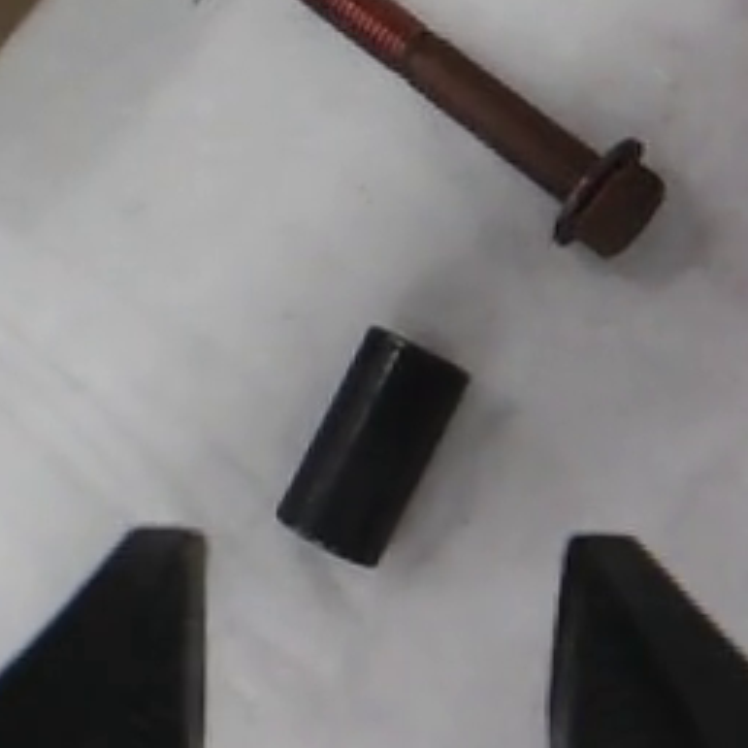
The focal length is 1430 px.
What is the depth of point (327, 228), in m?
0.238
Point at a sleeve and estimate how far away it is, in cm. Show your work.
Pixel: (376, 443)
Endpoints: (323, 546), (422, 348)
Span in pixels = sqrt((422 - 323)^2 + (546 - 348)^2) = 221 px
Real span: about 3.3 cm
Depth = focal length * real span / span in pixels = 1430 * 3.3 / 221 = 21.4 cm
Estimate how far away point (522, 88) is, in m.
0.238
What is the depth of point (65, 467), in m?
0.238
